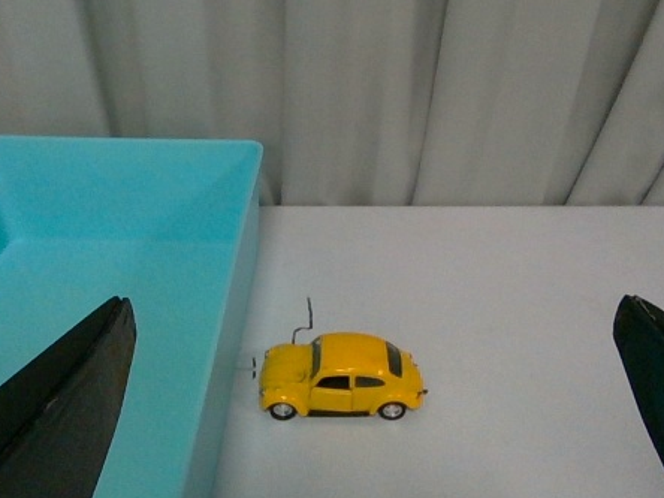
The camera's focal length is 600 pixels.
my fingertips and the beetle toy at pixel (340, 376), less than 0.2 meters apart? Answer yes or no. No.
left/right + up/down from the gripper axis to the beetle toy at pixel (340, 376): Right 0.009 meters / down 0.217 meters.
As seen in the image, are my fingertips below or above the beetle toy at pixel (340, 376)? Above.
